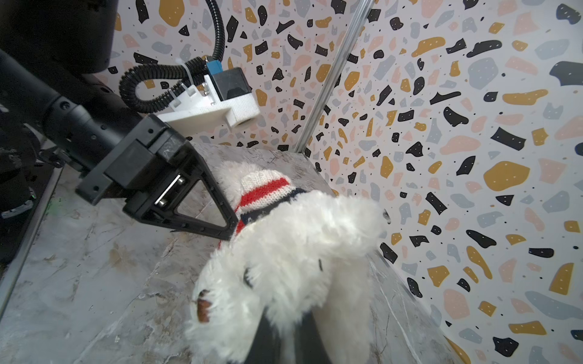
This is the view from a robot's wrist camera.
Q: I'm trying to figure out if point (422, 161) or point (44, 334) is closer to the camera. Which?
A: point (44, 334)
Q: Is point (254, 58) out past 40 centimeters from the camera? Yes or no?
A: yes
Q: Estimate the distance from the camera to point (493, 156). (in cm)
A: approx. 44.1 centimeters
Q: In this picture, how far from the camera is point (473, 157)? (in cm)
A: approx. 46.7 centimeters
Q: Checking: how far is point (493, 156) from point (97, 107)? (in cm)
A: approx. 65.2 centimeters
